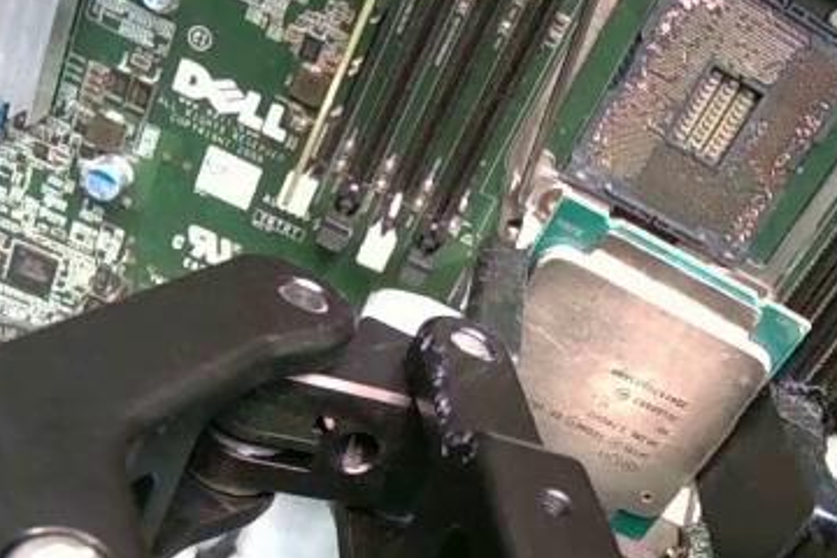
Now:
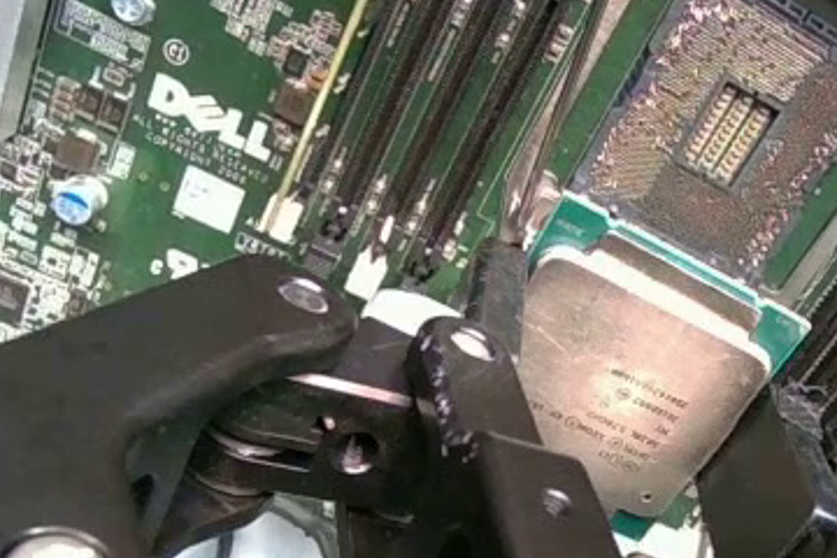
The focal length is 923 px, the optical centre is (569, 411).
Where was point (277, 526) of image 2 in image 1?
[287, 499]
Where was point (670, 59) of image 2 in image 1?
[661, 45]
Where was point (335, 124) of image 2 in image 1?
[348, 105]
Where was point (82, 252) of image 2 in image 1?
[109, 227]
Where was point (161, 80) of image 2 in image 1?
[185, 64]
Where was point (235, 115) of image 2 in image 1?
[254, 97]
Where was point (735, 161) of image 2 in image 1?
[723, 142]
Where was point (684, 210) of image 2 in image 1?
[675, 187]
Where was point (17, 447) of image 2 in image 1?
on the gripper
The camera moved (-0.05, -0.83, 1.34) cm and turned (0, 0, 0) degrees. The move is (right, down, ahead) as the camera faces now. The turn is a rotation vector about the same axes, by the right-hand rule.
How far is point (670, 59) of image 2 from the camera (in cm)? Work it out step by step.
Same point in image 1: (661, 45)
Lens distortion: small
Without the rotation = (661, 45) rotated by (0, 0, 0) degrees = (661, 45)
Disparity in y = 45 - 59 = -14 px
Pixels from centre = 45 - 411 = -366 px
Depth = (focal length * move down - pixels from centre * move ahead) / disparity = (923 * (-0.83) - (-366) * 1.34) / (-14) = (-766.09 - (-490.44)) / (-14) = -275.65 / (-14) = 19.7 cm
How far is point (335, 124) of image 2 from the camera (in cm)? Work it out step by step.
Same point in image 1: (348, 105)
Lens distortion: small
Without the rotation = (348, 105) rotated by (0, 0, 0) degrees = (348, 105)
Disparity in y = 105 - 124 = -19 px
Pixels from centre = 105 - 411 = -306 px
Depth = (focal length * move down - pixels from centre * move ahead) / disparity = (923 * (-0.83) - (-306) * 1.34) / (-19) = (-766.09 - (-410.04)) / (-19) = -356.05 / (-19) = 18.7 cm
